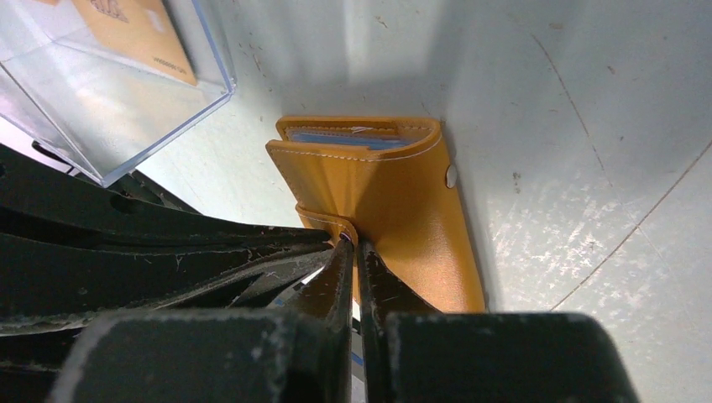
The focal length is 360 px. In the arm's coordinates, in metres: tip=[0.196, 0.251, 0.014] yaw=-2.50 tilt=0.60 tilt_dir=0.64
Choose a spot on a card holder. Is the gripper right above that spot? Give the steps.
Card holder: at (362, 165)
Going straight down, the gripper lands at: (375, 222)
Error right in the image ≈ 0.004 m
Error up in the image ≈ 0.049 m
Image right, in the arm's axes = (cos(yaw), sin(yaw)) = (cos(-2.50), sin(-2.50)) = (-0.801, -0.598)
Image up, in the arm's axes = (-sin(yaw), cos(yaw)) = (0.598, -0.801)
Move = error right × image right + error up × image up = 0.004 × (-0.801, -0.598) + 0.049 × (0.598, -0.801) = (0.026, -0.042) m
Goal = tip + move = (0.196, 0.251) + (0.026, -0.042) = (0.222, 0.209) m
Distance to move = √(0.026² + (-0.042)²) = 0.049 m
Lined up (within 0.02 m)? 0.049 ≥ 0.02, so no
